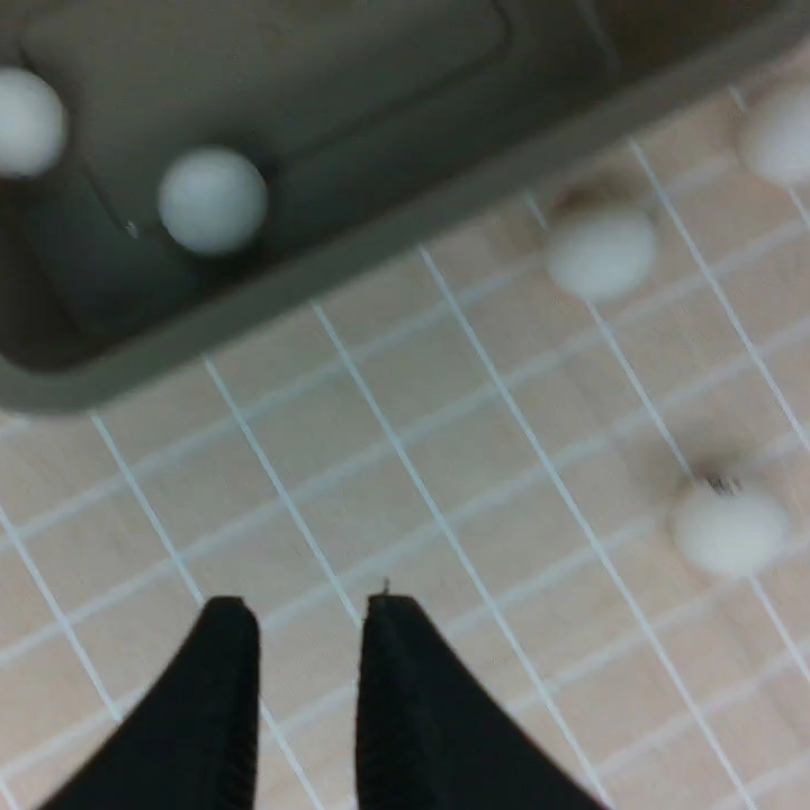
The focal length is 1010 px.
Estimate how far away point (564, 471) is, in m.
0.396
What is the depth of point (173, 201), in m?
0.357
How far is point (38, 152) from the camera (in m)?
0.356
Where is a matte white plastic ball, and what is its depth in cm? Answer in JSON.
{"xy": [601, 249], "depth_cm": 36.9}
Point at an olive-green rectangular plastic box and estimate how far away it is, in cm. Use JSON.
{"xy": [50, 388], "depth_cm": 29.3}
